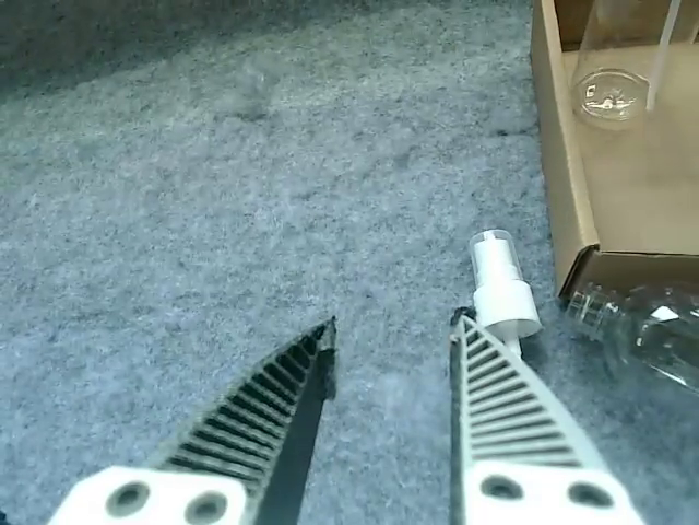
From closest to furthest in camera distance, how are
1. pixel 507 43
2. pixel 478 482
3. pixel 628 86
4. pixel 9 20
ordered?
1. pixel 478 482
2. pixel 628 86
3. pixel 507 43
4. pixel 9 20

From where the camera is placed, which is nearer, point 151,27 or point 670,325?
point 670,325

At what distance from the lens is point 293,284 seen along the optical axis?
0.739ft

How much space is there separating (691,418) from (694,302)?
4.2 cm

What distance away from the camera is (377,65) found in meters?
0.283

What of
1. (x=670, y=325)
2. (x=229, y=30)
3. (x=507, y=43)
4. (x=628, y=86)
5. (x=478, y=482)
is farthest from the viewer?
(x=229, y=30)

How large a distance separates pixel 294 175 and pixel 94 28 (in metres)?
0.216

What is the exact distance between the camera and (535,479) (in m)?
0.073

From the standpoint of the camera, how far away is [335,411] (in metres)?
0.195

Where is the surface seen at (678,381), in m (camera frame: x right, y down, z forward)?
(0.119, 0.043, 0.178)

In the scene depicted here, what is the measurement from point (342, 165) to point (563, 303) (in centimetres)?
12.3

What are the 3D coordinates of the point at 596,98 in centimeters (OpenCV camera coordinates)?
(12.1, -7.9, 24.2)

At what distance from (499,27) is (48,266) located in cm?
27.7

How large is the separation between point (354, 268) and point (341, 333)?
31mm

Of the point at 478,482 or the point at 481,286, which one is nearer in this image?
the point at 478,482

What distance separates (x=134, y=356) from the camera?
22.3cm

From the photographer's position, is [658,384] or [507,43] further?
[507,43]

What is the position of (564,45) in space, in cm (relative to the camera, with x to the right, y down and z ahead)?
(11.4, -11.3, 26.1)

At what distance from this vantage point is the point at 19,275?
0.844 feet

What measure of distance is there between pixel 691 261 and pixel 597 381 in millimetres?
54

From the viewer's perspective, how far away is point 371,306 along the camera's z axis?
0.701ft

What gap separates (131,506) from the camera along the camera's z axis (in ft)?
0.233

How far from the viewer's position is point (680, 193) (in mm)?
211
